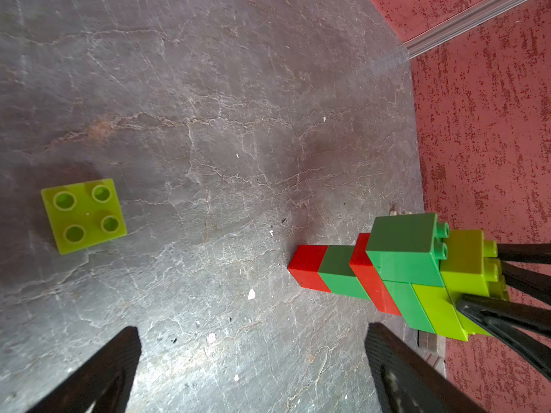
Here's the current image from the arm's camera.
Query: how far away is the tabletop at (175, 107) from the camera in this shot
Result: Roughly 174mm.
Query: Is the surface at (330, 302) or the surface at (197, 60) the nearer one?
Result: The surface at (197, 60).
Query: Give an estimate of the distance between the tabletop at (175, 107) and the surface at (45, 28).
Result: Roughly 80mm.
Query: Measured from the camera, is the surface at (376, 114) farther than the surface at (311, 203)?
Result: Yep.
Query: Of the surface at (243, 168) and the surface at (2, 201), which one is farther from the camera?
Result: The surface at (243, 168).
